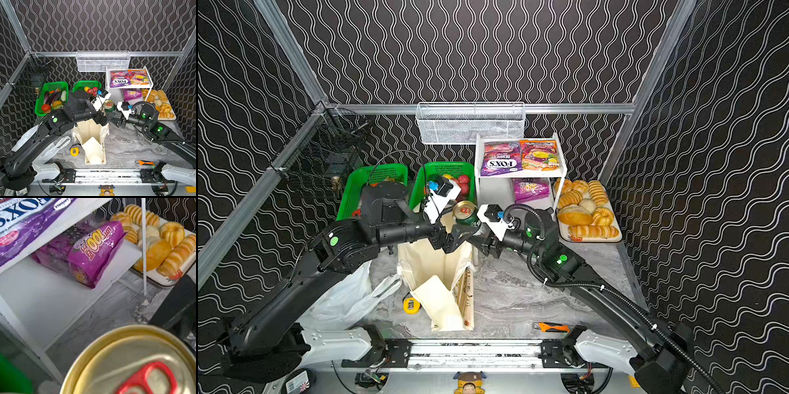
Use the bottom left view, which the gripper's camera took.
(1) Quick one: depth of the spot at 16,252? (in millimetres)
Solution: 286 millimetres.
(2) Quick one: depth of the spot at 47,261? (in millimetres)
Solution: 482 millimetres.
(3) Quick one: depth of the spot at 12,316? (in millimetres)
Solution: 328 millimetres.
(4) Quick one: depth of the spot at 70,330? (in millimetres)
Solution: 614 millimetres.
(5) Quick one: depth of the spot at 1,243? (in millimetres)
Solution: 281 millimetres.
